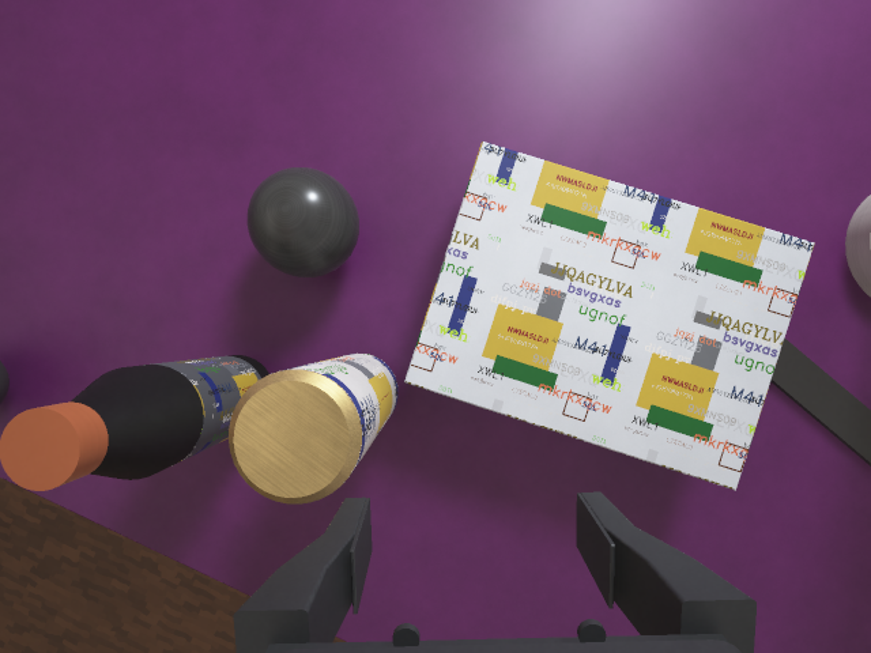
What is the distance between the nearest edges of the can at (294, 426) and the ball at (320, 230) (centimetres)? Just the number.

5.2

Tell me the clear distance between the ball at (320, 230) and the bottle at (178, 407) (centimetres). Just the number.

6.5

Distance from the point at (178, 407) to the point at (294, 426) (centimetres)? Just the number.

7.1

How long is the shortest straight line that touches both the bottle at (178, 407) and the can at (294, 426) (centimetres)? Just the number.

3.4

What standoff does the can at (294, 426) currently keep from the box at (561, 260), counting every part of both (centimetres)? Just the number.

1.1

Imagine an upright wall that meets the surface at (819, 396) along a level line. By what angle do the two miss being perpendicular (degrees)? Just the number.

0

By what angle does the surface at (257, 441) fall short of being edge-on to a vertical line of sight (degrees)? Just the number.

90

